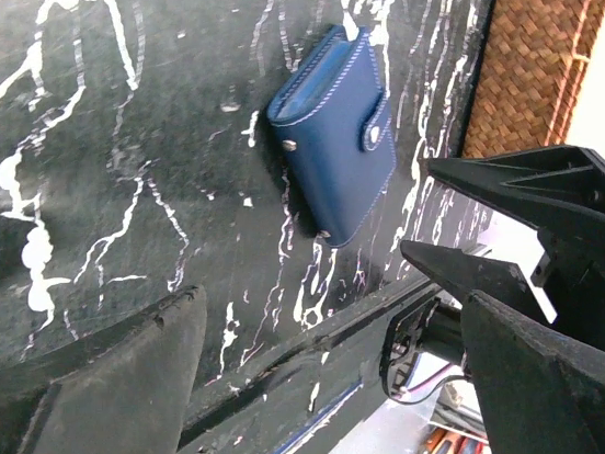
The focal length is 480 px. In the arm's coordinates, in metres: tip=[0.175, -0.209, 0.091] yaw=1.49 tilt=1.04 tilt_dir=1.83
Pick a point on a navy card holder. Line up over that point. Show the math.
Navy card holder: pixel (329, 114)
Where the gripper would land: (157, 227)
Gap right in the picture ~ 0.090 m
Gap up in the picture ~ 0.023 m
Picture right, in the arm's axes = (cos(yaw), sin(yaw)) = (cos(1.49), sin(1.49)) = (0.081, 0.997)
Picture up, in the arm's axes = (-sin(yaw), cos(yaw)) = (-0.997, 0.081)
Move = gap right * picture right + gap up * picture up = 0.090 * (0.081, 0.997) + 0.023 * (-0.997, 0.081) = (-0.016, 0.092) m
Target = tip + move = (0.175, -0.209) + (-0.016, 0.092) = (0.159, -0.117) m
Distance to move = sqrt((-0.016)**2 + 0.092**2) = 0.093 m
Lined up to begin with (within 0.02 m)? 0.093 >= 0.02, so no
